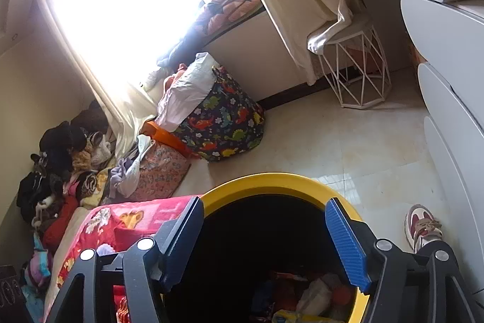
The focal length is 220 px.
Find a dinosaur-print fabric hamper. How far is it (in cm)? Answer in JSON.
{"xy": [225, 125], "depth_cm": 120.9}
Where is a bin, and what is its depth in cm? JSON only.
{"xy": [265, 223], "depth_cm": 29.5}
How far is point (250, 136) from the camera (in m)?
1.310
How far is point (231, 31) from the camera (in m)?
1.210
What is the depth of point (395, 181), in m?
0.682
